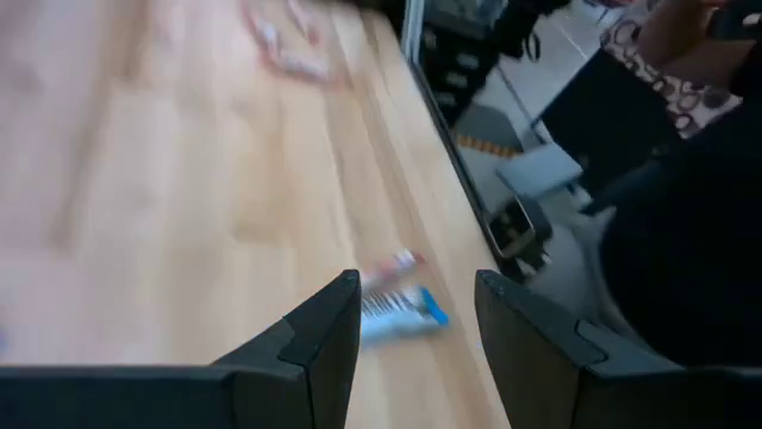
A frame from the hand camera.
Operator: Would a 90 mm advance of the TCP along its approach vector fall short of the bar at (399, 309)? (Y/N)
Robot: Y.
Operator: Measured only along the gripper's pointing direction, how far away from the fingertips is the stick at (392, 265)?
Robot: 0.17 m.
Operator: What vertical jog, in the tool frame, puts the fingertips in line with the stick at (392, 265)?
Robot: 0.08 m down.
